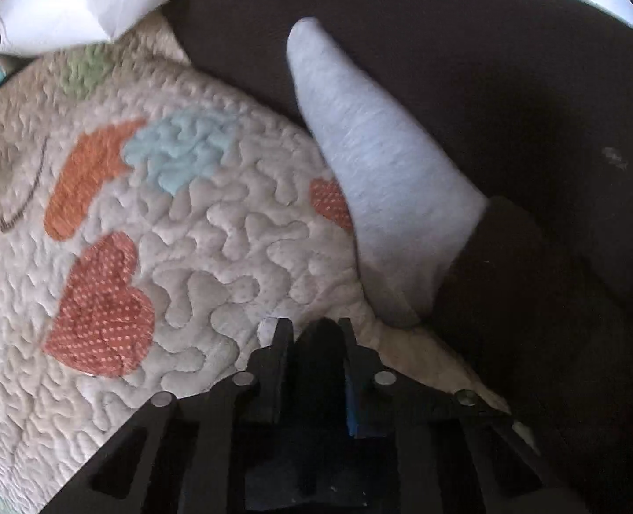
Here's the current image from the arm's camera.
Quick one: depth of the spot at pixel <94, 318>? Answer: Maybe 11.6 cm.
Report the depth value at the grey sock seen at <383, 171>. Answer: Roughly 13.6 cm.
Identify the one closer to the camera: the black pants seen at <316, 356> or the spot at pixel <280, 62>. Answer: The black pants seen at <316, 356> is closest.
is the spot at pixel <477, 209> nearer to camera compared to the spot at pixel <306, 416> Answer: no
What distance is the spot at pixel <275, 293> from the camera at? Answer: Close to 13.9 cm.
